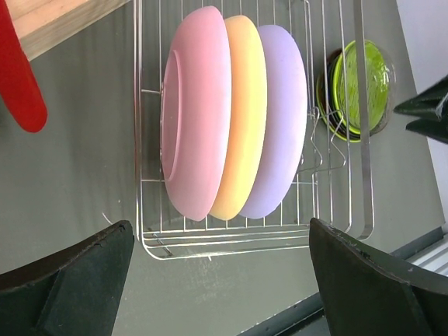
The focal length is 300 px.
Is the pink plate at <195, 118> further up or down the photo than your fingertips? up
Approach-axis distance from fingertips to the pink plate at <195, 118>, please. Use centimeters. 9.7
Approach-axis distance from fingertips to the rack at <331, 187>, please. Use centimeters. 25.5
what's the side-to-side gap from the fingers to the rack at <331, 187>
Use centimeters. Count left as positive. -19.3
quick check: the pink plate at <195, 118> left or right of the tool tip left
